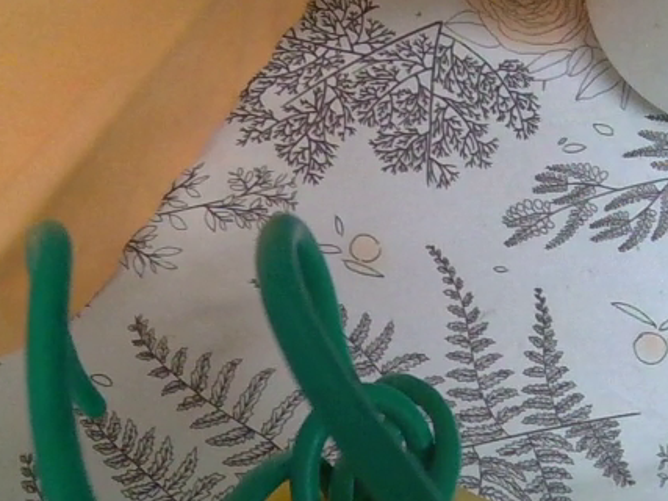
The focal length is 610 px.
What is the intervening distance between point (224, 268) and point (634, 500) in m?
0.109

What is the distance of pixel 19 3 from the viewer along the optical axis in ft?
0.524

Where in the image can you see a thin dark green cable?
(346, 420)

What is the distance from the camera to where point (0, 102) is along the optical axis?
152 mm

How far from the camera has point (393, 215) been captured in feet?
0.495

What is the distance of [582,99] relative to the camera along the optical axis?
0.532 ft

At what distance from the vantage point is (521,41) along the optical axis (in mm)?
167

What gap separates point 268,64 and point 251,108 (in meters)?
0.013

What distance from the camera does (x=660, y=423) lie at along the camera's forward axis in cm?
13.9

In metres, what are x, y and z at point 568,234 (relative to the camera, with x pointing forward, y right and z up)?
(0.151, 0.059, 0.004)

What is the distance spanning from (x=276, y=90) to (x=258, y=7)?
3.7cm

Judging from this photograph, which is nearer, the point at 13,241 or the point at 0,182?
the point at 13,241

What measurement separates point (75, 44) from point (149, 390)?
0.089 meters

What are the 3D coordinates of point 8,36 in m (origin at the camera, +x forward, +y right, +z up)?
(0.157, -0.082, 0.054)

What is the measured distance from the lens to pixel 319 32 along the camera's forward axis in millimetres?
165

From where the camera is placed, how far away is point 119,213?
0.121 m

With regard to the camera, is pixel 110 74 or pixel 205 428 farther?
pixel 205 428

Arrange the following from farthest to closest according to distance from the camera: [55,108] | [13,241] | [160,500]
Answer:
[55,108] > [160,500] > [13,241]
